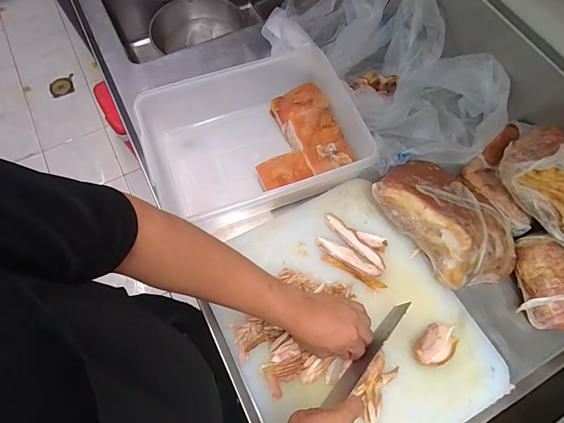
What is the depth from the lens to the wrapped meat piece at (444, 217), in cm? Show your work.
Opposite edges: (402, 164), (497, 282)
True size across the view ≈ 24.2 cm
Apparent size = sqrt((497 - 402)^2 + (282 - 164)^2) = 151 px
Focal length ≈ 340 px
Distance = focal length * true size / apparent size = 340 * 24.2 / 151 = 54.5 cm
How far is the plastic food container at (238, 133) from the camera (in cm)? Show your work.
Opposite edges: (149, 173), (353, 101)
True size across the view ≈ 39.8 cm
Apparent size = sqrt((353 - 149)^2 + (173 - 101)^2) = 216 px
Distance = focal length * true size / apparent size = 340 * 39.8 / 216 = 62.6 cm
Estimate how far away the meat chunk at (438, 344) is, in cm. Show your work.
Opposite edges: (413, 344), (457, 344)
True size across the view ≈ 6.4 cm
Apparent size = 457 - 413 = 44 px
Distance = focal length * true size / apparent size = 340 * 6.4 / 44 = 49.5 cm
